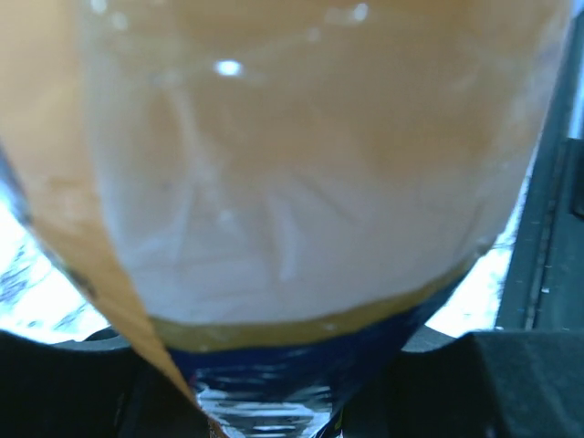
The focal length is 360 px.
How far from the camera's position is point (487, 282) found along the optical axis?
33.6 centimetres

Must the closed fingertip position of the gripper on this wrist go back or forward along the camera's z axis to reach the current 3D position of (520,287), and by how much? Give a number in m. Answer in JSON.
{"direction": "forward", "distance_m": 0.193}

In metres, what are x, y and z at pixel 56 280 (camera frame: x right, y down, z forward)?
(-0.211, 0.051, 0.313)

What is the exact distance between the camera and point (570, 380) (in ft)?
0.103

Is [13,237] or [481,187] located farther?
[13,237]

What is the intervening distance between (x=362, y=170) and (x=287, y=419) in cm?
5.4

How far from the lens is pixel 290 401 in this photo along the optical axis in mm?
64

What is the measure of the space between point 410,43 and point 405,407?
0.175 ft

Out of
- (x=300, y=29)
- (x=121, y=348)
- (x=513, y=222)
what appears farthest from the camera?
(x=513, y=222)

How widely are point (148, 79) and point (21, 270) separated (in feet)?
1.181

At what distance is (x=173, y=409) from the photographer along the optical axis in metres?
0.080

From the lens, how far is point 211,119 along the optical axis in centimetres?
4.2

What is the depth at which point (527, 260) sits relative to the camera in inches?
13.95

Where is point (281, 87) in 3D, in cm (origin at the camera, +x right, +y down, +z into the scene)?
(-0.2, -1.6, 4.1)

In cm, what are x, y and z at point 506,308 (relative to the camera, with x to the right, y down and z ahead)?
(19.9, 8.0, 33.2)

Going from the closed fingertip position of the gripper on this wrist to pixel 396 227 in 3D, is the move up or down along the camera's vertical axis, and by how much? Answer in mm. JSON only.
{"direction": "up", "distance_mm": 18}

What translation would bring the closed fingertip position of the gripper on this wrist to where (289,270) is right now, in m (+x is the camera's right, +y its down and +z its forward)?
(0.006, -0.012, -0.101)

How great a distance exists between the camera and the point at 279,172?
4.4cm

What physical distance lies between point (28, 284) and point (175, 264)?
343mm

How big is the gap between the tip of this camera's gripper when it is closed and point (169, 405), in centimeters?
7.8

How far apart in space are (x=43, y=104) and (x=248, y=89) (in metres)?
0.025

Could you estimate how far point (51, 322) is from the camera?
297 millimetres

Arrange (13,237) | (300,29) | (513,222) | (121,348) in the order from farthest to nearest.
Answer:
1. (513,222)
2. (13,237)
3. (121,348)
4. (300,29)

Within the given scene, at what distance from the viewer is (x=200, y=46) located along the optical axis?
0.040 m

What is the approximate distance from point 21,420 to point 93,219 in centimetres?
2.4

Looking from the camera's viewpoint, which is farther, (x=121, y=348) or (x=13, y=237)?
(x=13, y=237)

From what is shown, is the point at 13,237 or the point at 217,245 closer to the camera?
the point at 217,245
